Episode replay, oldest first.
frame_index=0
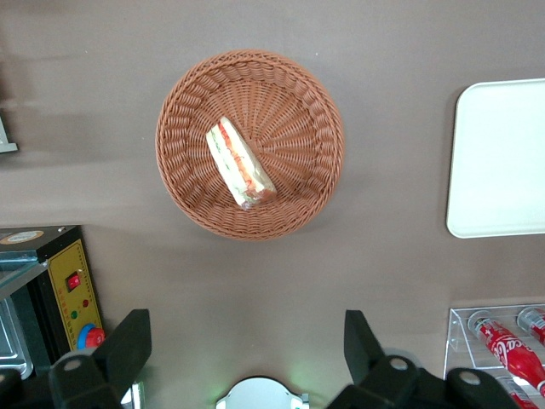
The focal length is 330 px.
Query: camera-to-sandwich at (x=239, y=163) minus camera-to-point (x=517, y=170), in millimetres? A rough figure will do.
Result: -87
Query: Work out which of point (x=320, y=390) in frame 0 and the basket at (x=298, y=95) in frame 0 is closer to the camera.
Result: basket at (x=298, y=95) in frame 0
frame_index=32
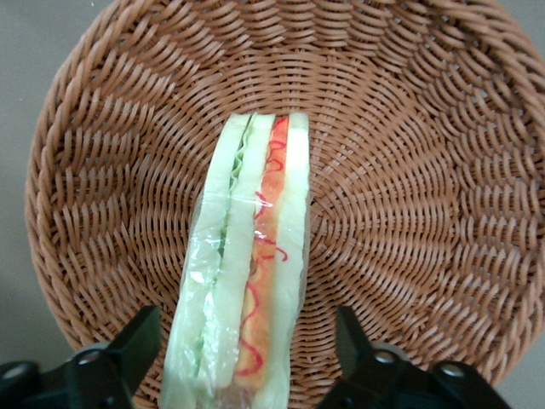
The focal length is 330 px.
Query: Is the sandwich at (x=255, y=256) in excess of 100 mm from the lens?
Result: Yes.
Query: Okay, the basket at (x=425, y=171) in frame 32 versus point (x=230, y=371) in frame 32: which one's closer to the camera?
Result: point (x=230, y=371) in frame 32
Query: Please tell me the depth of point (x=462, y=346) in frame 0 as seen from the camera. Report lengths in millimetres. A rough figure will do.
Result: 664
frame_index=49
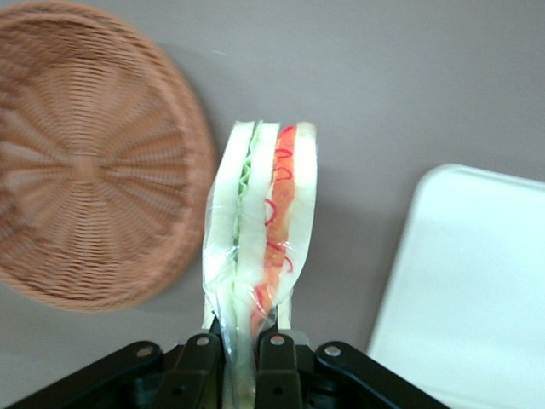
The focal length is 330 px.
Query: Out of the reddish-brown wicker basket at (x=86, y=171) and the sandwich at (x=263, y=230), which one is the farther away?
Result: reddish-brown wicker basket
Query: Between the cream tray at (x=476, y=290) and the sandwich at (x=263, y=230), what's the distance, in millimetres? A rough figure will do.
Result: 311
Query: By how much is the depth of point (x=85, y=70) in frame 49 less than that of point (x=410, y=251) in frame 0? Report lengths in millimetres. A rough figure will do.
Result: 279
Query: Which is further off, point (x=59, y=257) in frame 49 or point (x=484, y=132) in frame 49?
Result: point (x=59, y=257) in frame 49
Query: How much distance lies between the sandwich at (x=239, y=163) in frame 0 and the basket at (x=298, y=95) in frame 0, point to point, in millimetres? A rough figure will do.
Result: 148
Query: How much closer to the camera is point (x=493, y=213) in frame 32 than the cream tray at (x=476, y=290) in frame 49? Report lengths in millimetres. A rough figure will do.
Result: 148
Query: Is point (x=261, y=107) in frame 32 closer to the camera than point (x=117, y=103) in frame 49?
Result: Yes.
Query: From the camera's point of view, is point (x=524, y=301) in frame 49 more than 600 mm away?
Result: No.
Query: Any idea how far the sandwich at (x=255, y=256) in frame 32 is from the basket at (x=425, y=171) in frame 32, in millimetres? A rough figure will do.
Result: 137
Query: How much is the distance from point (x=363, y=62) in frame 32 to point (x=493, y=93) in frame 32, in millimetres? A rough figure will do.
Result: 74
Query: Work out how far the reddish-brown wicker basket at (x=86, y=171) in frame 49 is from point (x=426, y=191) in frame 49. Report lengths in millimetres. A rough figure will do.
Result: 358
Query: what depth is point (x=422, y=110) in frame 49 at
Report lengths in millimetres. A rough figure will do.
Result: 322
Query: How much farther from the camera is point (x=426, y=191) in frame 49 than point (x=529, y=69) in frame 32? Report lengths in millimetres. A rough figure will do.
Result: 171
